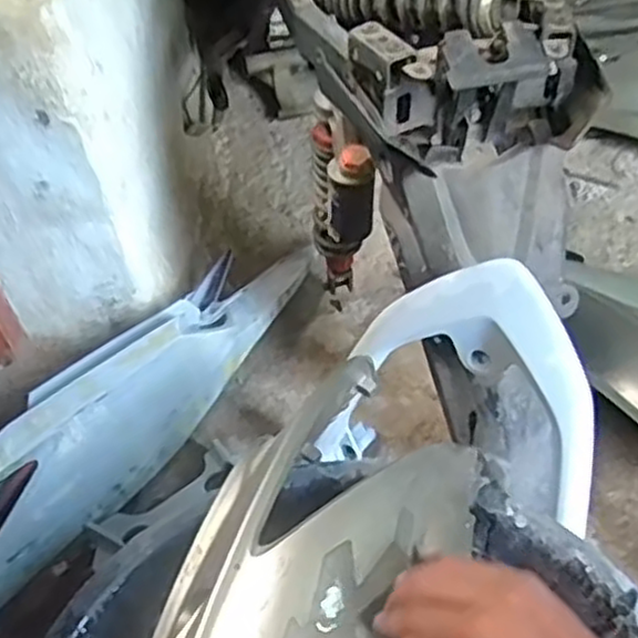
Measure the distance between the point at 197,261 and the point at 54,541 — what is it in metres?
0.484

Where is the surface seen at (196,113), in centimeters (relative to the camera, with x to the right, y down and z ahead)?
(-20.5, -33.8, 131.9)

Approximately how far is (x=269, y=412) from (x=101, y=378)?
23.6 cm

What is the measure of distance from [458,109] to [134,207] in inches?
17.17

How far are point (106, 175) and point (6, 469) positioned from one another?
1.114ft

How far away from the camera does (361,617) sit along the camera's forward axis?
0.445m

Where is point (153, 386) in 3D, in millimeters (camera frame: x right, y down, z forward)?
(-186, 76, 851)

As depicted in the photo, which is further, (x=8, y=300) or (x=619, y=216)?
(x=619, y=216)

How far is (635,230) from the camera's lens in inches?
44.79

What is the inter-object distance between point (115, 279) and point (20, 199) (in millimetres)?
145

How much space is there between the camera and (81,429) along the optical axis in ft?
2.594

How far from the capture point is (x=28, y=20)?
0.731m

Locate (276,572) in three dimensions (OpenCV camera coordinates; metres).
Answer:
(-0.027, 0.160, 0.470)

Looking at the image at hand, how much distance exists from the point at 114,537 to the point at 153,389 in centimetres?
16.9

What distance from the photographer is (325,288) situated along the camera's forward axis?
3.549ft

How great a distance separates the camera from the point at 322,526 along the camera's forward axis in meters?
0.493

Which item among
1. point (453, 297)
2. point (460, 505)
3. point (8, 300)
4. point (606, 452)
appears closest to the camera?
point (460, 505)

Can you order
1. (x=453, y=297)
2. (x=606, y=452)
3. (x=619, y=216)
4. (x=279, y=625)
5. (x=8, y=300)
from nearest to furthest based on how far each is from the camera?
1. (x=279, y=625)
2. (x=453, y=297)
3. (x=606, y=452)
4. (x=8, y=300)
5. (x=619, y=216)

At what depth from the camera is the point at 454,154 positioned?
724 millimetres

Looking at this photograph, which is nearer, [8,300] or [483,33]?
[483,33]

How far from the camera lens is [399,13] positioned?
79.3cm

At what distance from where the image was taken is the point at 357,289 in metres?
1.104

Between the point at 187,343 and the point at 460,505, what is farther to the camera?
the point at 187,343
